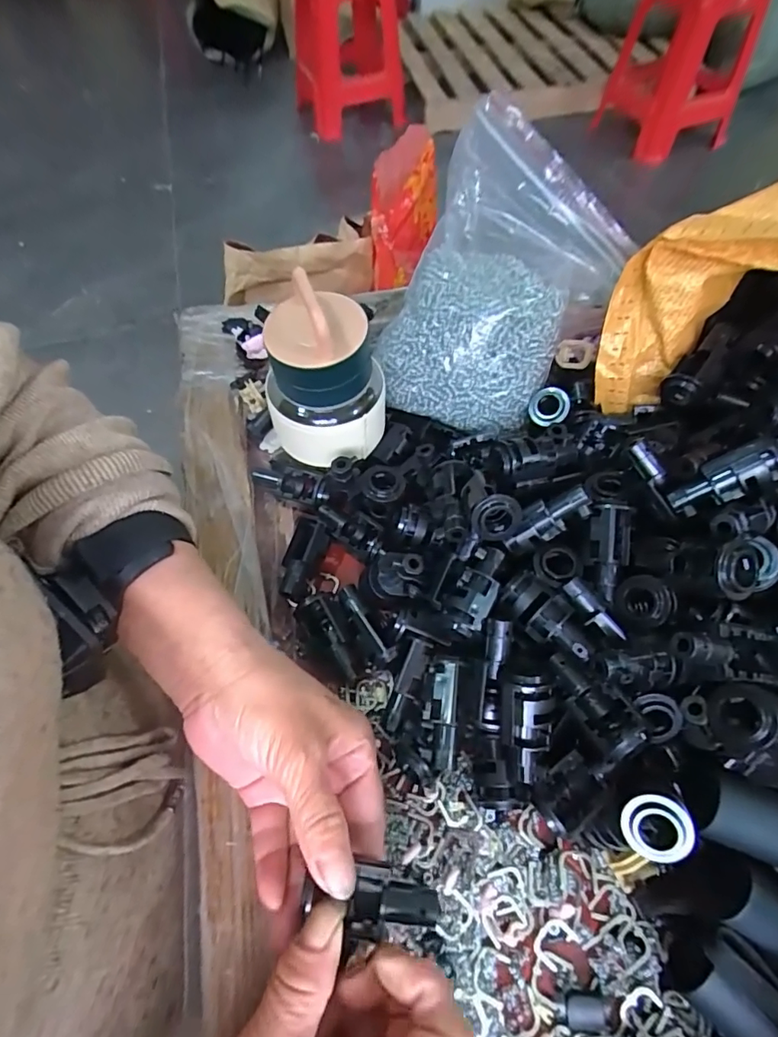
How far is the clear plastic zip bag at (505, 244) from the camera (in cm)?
34.7
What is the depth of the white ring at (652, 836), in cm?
21.3
